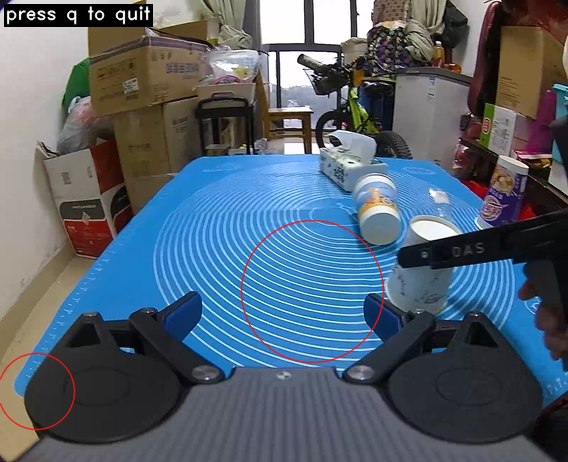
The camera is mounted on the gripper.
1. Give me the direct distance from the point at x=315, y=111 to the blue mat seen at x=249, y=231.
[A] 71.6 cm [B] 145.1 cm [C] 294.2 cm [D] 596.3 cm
C
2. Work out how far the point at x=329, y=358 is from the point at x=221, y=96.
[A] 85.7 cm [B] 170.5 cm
A
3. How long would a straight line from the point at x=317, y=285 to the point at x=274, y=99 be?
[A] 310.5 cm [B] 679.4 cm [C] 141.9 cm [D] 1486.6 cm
A
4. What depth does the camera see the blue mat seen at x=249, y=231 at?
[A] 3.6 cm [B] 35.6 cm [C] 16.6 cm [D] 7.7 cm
B
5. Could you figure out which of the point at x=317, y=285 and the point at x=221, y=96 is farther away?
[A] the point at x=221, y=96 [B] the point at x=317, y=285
A
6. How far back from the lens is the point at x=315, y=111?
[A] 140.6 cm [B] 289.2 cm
B
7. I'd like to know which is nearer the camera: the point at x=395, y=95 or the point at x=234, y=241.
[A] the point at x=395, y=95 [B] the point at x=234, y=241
B
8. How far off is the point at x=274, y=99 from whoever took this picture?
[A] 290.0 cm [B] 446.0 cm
A
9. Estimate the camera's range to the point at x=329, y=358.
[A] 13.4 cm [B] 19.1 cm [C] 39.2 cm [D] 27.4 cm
B
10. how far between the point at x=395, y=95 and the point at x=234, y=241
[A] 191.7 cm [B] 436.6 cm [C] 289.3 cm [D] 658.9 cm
A
